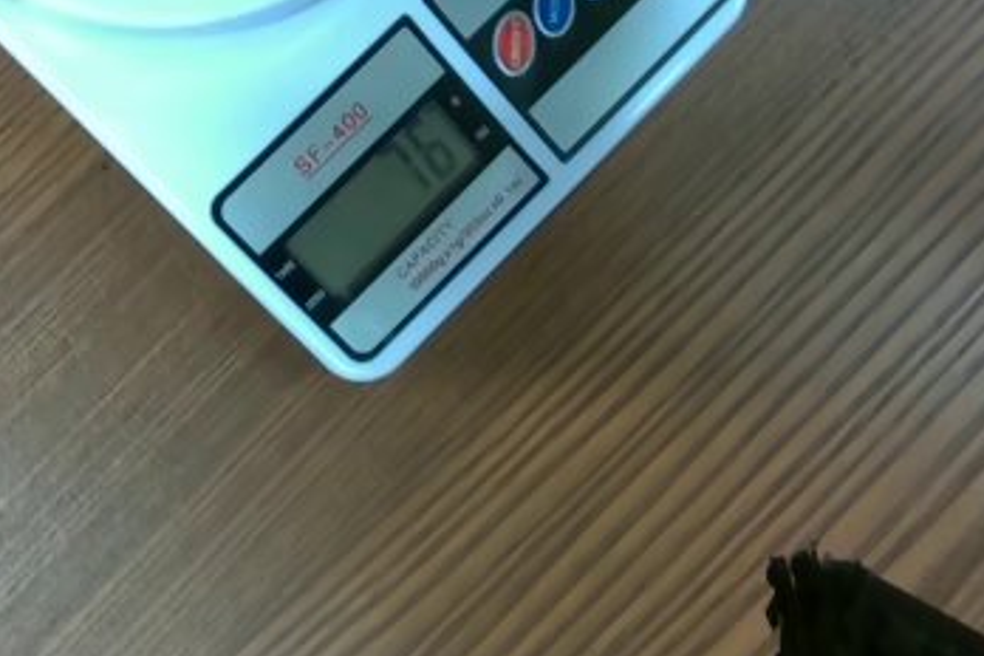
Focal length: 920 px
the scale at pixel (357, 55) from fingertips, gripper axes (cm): left 0.4 / up 2.2 / forward 15.0
